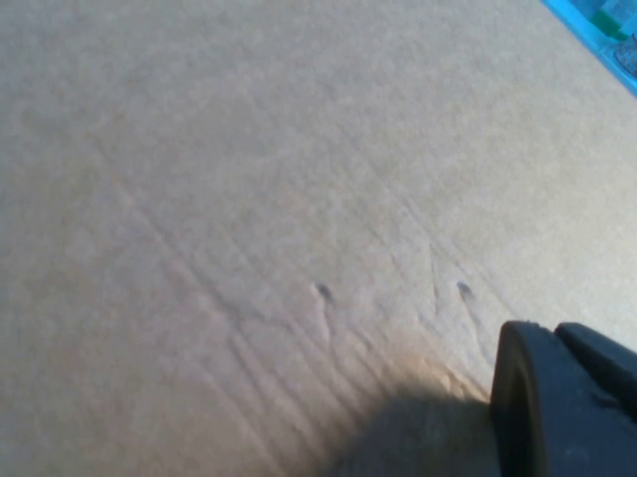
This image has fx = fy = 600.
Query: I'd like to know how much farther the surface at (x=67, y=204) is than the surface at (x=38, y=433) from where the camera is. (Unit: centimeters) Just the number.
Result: 2.1
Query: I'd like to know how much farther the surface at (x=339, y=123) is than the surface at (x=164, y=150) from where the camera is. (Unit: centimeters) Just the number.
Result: 3.1
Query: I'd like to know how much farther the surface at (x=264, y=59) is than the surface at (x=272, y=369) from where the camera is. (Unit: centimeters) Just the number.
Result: 4.5
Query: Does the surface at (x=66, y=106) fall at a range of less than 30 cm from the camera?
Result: yes
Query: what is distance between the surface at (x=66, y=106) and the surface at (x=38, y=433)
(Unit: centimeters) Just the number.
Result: 6.3
